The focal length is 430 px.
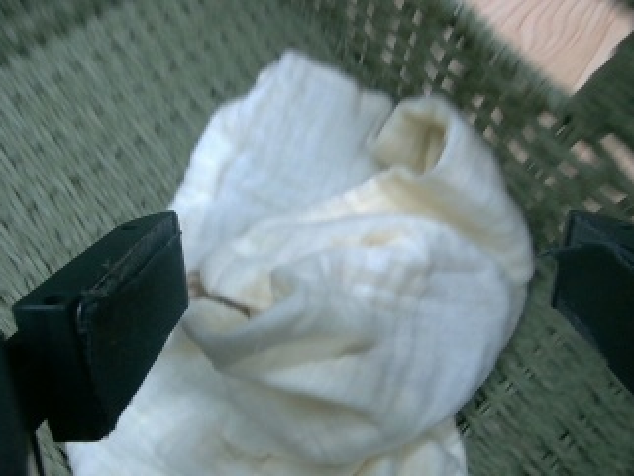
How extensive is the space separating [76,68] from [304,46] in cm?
10.8

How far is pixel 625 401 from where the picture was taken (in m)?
0.156

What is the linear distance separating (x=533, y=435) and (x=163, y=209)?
0.560 ft

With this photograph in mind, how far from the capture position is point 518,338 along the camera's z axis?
16.5cm

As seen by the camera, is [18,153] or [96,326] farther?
[18,153]

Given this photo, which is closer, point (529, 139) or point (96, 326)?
point (96, 326)

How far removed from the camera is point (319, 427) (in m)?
0.129

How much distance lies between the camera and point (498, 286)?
0.147 m

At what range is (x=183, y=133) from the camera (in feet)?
0.644

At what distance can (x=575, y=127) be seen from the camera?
122 mm

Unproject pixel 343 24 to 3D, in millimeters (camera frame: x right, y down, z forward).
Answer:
(13, -99, 198)

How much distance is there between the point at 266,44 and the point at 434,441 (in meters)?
0.187

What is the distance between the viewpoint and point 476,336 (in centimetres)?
14.2

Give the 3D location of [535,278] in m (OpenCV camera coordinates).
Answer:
(0.090, 0.017, 0.171)

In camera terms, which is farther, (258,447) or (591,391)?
(591,391)

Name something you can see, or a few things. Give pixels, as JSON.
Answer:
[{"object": "crumpled white cloth", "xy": [355, 298]}]

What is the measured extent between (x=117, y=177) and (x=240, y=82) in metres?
0.070

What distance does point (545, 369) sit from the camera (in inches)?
6.34
